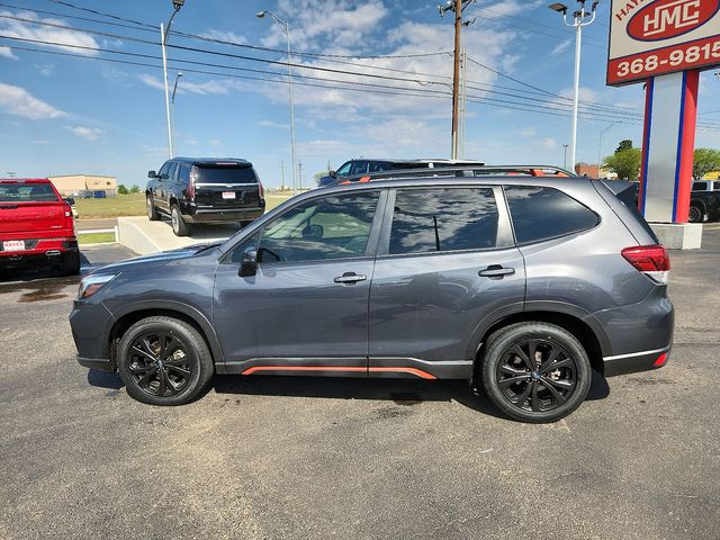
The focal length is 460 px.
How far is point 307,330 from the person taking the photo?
336 cm

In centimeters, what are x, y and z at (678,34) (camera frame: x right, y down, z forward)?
(759, -561, 1104)

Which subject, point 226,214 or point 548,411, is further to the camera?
point 226,214

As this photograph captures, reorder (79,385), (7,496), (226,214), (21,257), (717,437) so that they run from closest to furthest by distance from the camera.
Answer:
(7,496) → (717,437) → (79,385) → (21,257) → (226,214)

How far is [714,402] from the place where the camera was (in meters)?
3.61

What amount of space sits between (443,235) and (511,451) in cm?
150

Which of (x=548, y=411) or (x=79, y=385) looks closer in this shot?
(x=548, y=411)

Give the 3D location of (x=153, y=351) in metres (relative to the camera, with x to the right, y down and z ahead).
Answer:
(-1.60, 0.63, 3.60)

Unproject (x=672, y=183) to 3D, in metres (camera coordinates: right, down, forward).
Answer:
(7.89, -2.18, 11.73)

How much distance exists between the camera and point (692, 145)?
11336mm

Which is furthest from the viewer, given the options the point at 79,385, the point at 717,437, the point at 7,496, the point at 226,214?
the point at 226,214

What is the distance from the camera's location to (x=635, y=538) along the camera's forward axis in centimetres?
222

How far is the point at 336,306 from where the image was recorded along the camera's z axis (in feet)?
10.8

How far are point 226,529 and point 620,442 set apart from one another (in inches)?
98.5

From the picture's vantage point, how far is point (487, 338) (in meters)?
3.35

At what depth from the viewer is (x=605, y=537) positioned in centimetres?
223

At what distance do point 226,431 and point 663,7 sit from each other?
13.6 meters

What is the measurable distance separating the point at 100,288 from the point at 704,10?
13.4 m

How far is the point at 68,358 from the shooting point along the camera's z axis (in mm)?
4801

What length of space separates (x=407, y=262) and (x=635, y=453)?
1881 mm

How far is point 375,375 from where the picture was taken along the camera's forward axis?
339 centimetres

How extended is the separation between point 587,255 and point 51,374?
4758 millimetres

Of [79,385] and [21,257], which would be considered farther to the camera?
[21,257]
